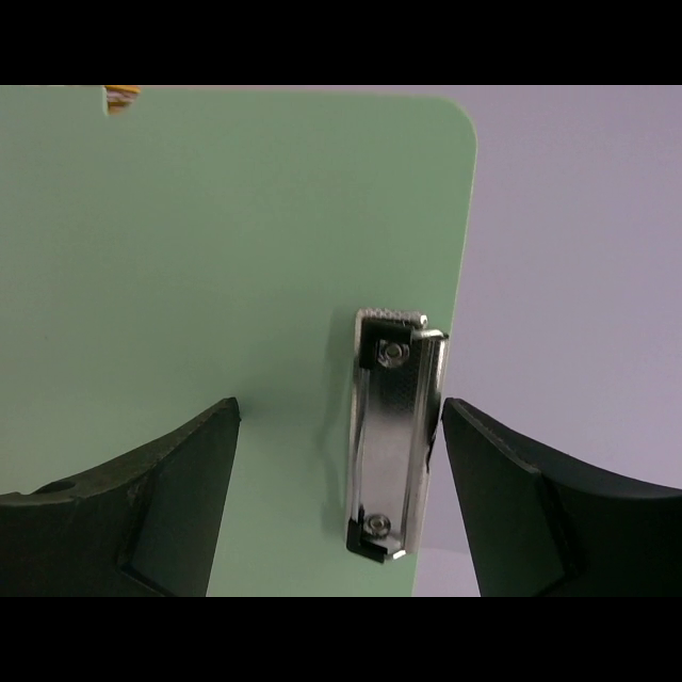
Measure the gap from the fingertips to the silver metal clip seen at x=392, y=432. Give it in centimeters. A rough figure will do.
2

